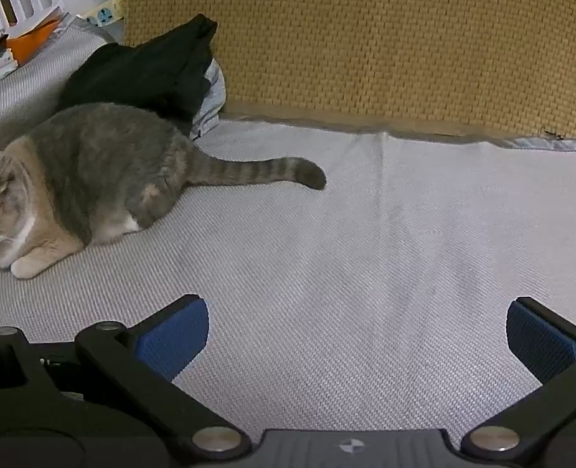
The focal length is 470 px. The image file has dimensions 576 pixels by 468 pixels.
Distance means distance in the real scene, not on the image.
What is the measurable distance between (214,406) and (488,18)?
762mm

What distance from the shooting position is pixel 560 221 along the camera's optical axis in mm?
636

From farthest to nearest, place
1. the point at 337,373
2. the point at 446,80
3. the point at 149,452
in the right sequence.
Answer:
the point at 446,80
the point at 337,373
the point at 149,452

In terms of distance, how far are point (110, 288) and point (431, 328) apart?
374 mm

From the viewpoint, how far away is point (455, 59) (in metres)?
0.787

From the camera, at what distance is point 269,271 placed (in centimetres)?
57.2

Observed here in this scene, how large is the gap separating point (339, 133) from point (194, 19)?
334 millimetres

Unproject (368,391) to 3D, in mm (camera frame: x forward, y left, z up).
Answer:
(446, -75, -156)

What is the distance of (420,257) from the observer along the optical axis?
0.593 meters

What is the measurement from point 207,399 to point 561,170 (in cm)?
68.1

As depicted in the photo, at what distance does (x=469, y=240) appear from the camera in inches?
24.32

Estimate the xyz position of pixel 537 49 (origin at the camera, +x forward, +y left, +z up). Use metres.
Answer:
(0.744, -0.457, 0.341)

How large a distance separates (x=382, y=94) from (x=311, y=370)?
0.571 metres

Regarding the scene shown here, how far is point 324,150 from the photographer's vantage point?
790mm

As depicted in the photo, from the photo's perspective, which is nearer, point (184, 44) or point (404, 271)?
point (404, 271)

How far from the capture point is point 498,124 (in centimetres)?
82.7

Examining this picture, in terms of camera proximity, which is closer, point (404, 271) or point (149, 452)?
point (149, 452)

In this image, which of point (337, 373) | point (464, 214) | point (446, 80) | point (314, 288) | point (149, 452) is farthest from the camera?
point (446, 80)

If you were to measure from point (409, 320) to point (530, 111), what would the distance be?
0.547 m

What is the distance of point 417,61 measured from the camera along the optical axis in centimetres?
80.5

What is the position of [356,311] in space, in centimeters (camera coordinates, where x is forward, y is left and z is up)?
(52.5, -7.6, -8.7)

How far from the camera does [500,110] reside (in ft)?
2.669

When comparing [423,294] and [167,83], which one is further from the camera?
[167,83]
